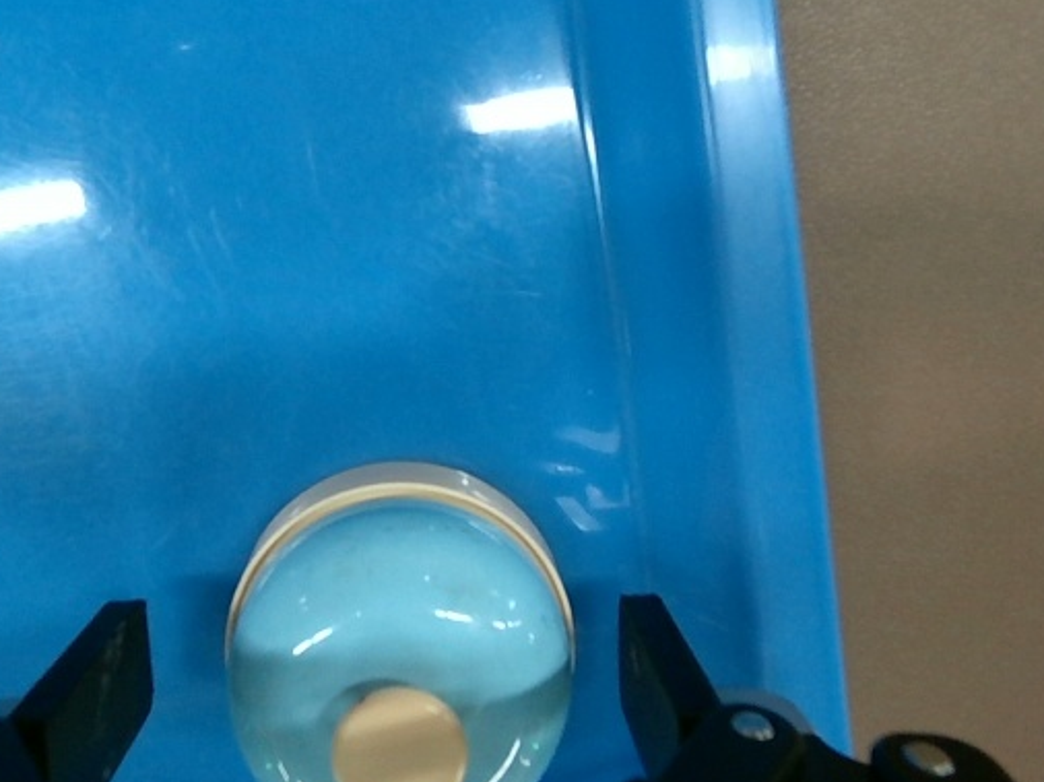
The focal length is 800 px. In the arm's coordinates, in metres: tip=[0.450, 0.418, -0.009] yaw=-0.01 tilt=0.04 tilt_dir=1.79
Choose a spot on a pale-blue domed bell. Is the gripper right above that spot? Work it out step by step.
Pale-blue domed bell: pixel (403, 650)
Going straight down, the gripper lands at: (383, 611)
Gap right in the image ≈ 0.006 m
Gap up in the image ≈ 0.012 m, ignoring height (the point only appears below the landing spot because of the viewpoint)
Image right, in the arm's axes = (cos(yaw), sin(yaw)) = (cos(-0.01), sin(-0.01)) = (1.000, -0.010)
Image up, in the arm's axes = (-sin(yaw), cos(yaw)) = (0.010, 1.000)
Move = gap right × image right + gap up × image up = 0.006 × (1.000, -0.010) + 0.012 × (0.010, 1.000) = (0.006, 0.012) m
Goal = tip + move = (0.450, 0.418) + (0.006, 0.012) = (0.456, 0.430) m
Length of the move = √(0.006² + 0.012²) = 0.013 m
Lined up (within 0.02 m)? 0.013 < 0.02, so yes
